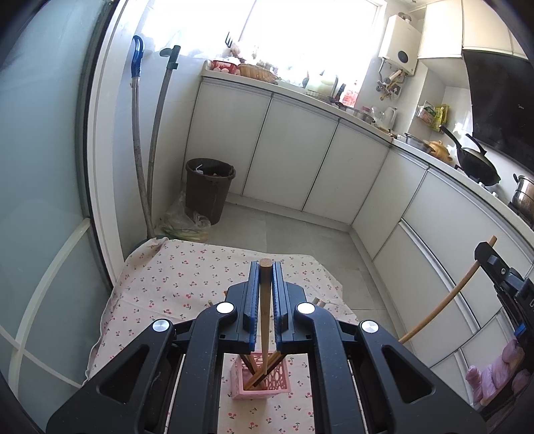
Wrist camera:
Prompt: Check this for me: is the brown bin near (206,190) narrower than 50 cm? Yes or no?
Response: yes

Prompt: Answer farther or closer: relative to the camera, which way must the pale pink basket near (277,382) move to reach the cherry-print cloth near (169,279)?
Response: farther

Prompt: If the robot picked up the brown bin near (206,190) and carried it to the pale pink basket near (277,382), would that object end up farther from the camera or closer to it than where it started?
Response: closer

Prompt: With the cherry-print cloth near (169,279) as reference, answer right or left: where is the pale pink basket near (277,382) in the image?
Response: right

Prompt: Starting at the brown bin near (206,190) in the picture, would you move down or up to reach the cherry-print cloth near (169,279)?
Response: down

